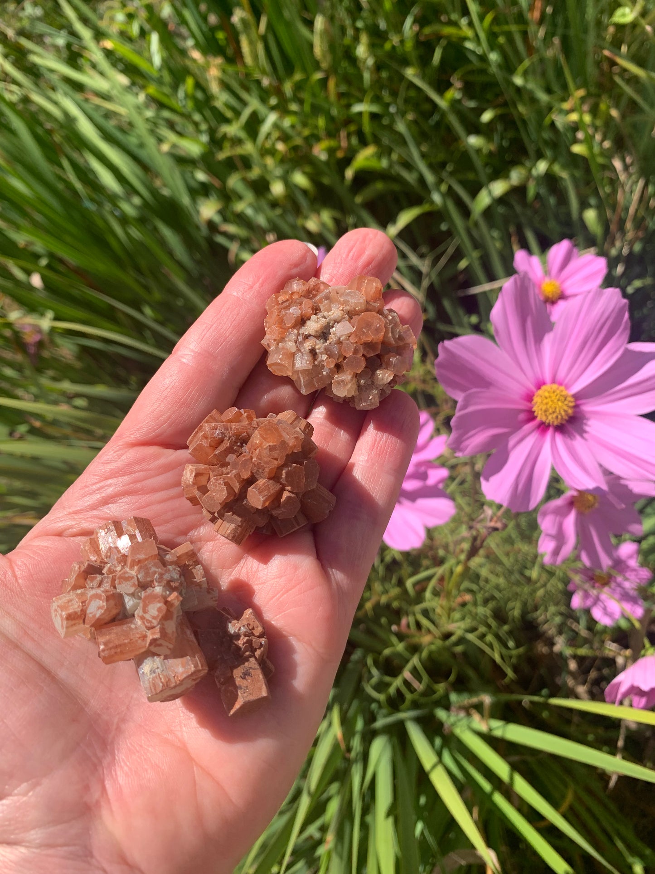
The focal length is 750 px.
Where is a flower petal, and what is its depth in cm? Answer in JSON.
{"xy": [523, 329], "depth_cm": 25.9}
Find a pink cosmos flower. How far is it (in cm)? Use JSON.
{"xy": [421, 492], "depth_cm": 31.3}
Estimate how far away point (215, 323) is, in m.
0.297
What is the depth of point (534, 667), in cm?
36.5
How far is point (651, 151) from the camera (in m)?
0.334
